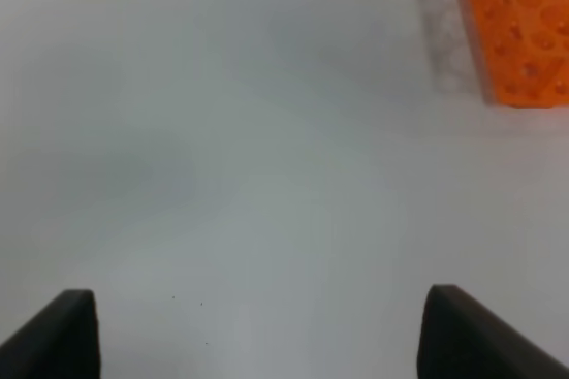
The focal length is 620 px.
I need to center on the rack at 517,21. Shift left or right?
right
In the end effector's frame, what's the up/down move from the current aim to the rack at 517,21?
up: 0.6 centimeters
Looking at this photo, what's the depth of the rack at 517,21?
approximately 43.1 centimeters
